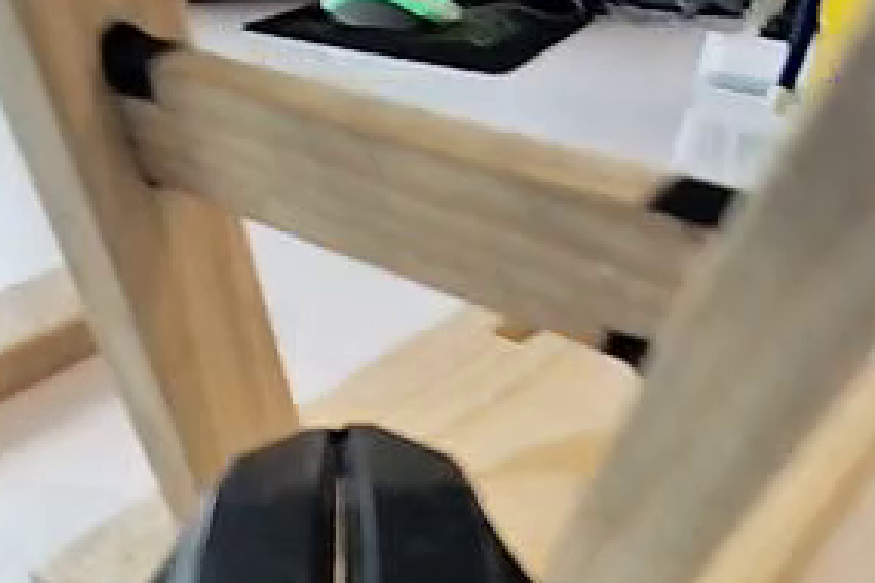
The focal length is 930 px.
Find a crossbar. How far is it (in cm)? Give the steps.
Location: (423, 195)
Opposite edges: (380, 265), (422, 111)
Size in the image = sqrt((422 - 380)^2 + (265 - 111)^2) = 160 px
Actual size ≈ 2.1 cm
Distance = focal length * actual size / size in the image = 930 * 2.1 / 160 = 12.2 cm
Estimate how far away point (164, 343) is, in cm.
15.0
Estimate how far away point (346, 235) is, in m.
0.126
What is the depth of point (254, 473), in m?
0.087
